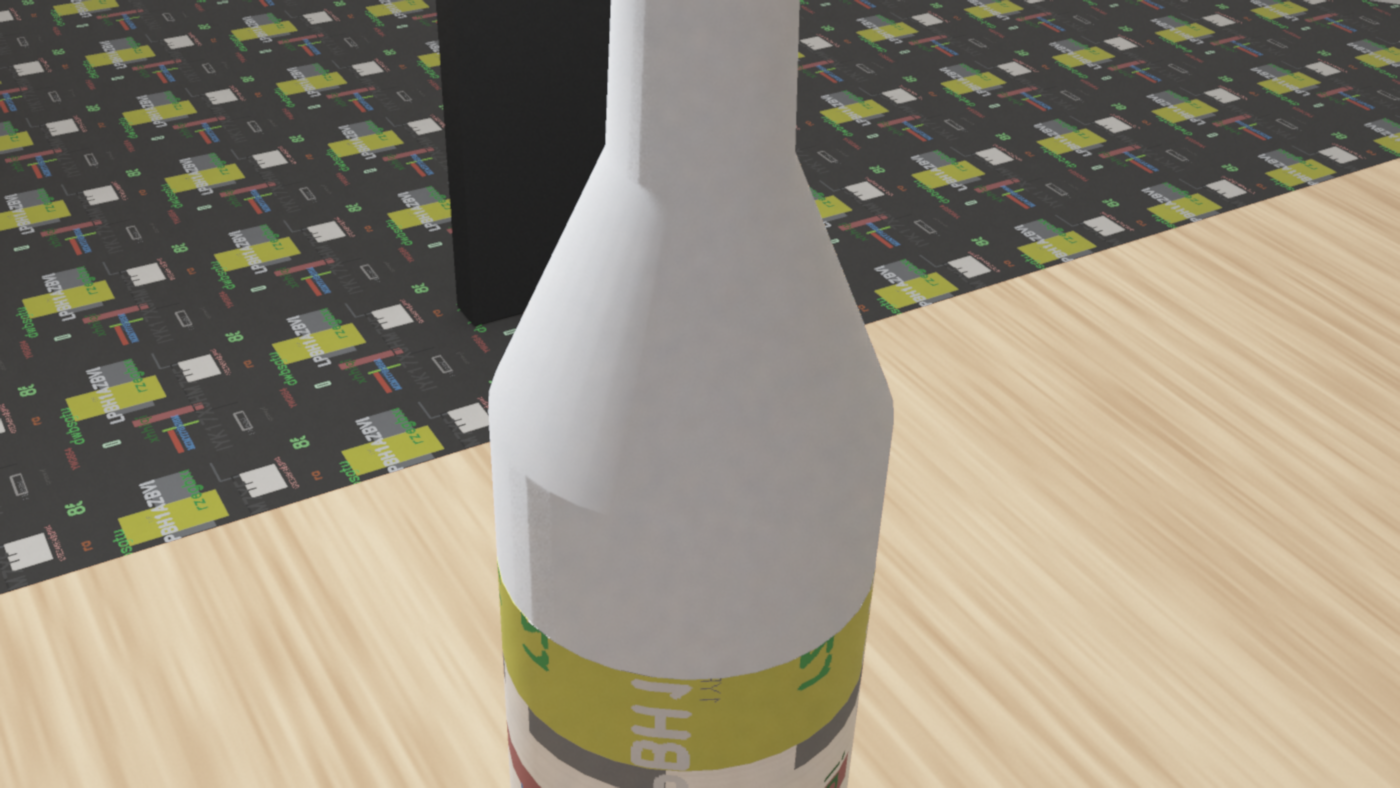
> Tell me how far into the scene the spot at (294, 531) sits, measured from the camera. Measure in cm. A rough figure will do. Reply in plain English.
The depth of the spot at (294, 531) is 54 centimetres.
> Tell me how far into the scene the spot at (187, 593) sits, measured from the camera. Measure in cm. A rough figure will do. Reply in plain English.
The depth of the spot at (187, 593) is 51 centimetres.
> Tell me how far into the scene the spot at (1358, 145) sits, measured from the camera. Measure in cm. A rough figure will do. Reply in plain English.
The depth of the spot at (1358, 145) is 232 centimetres.
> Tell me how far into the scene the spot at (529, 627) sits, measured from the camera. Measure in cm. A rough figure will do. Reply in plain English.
The depth of the spot at (529, 627) is 29 centimetres.
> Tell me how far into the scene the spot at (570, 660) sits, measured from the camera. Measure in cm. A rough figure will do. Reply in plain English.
The depth of the spot at (570, 660) is 29 centimetres.
